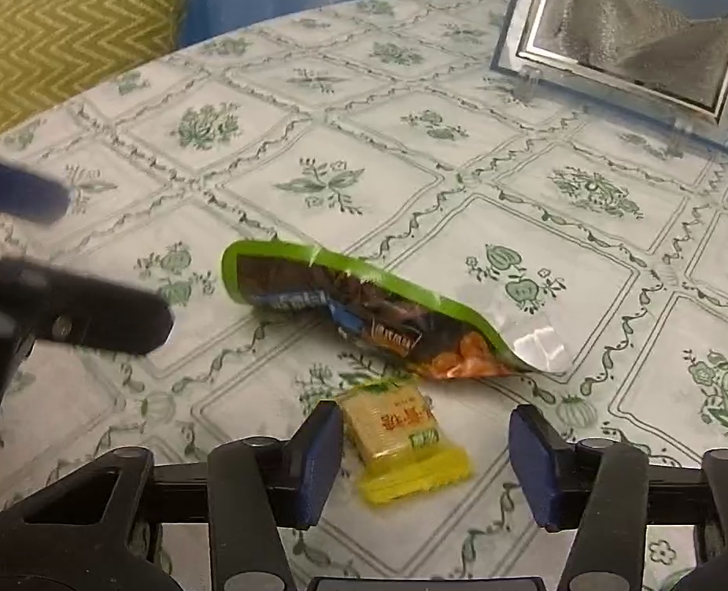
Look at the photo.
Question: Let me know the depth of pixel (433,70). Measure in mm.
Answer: About 397 millimeters.

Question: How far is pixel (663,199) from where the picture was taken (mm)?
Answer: About 275 millimeters.

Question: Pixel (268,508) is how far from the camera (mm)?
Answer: About 76 millimeters.

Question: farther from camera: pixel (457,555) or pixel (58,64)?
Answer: Pixel (58,64).

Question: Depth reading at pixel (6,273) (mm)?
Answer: About 107 millimeters.

